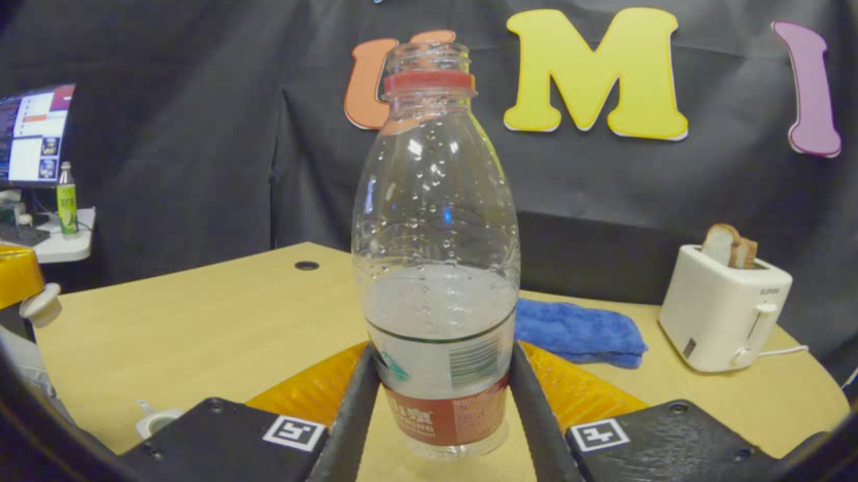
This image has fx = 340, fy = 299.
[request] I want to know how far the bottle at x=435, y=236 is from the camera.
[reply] Approx. 10.5 centimetres
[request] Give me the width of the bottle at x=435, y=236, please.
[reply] Approx. 5.8 centimetres
